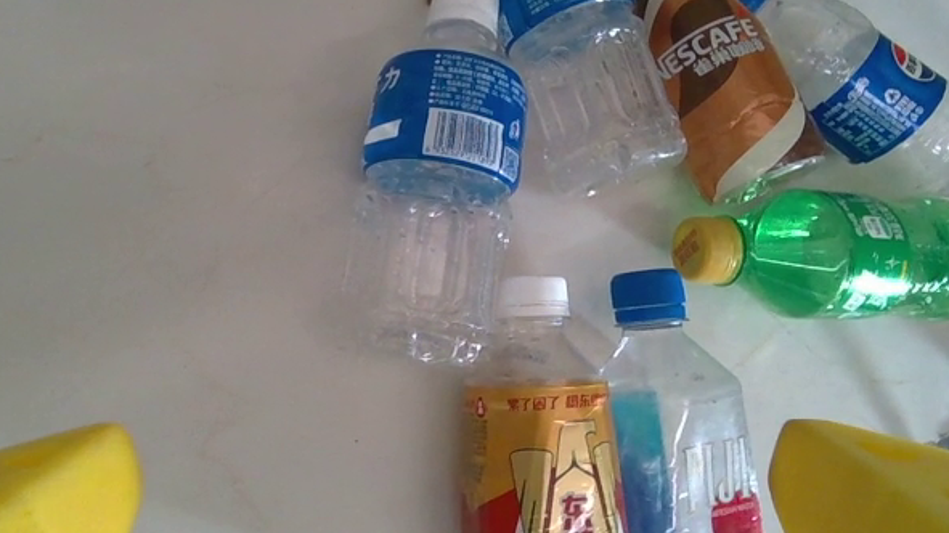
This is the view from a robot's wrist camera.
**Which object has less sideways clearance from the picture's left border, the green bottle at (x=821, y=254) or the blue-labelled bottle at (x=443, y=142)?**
the blue-labelled bottle

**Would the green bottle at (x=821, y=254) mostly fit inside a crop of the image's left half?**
no

